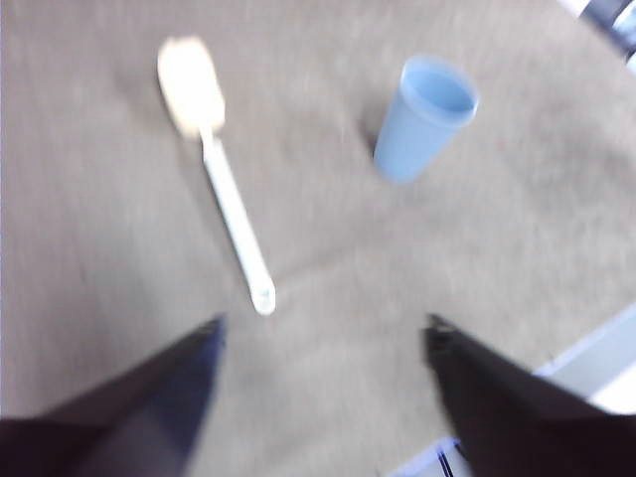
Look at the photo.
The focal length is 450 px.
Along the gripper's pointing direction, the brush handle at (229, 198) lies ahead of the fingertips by 29.5 centimetres.
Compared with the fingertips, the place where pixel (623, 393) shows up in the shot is lower.
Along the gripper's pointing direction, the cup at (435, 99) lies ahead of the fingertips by 38.5 centimetres.
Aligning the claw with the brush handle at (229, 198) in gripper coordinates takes 9.1 centimetres to the left and 4.0 centimetres down.
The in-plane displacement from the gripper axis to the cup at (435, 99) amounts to 11.7 centimetres to the right and 4.2 centimetres up.
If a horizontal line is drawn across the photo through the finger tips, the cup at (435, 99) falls above it.
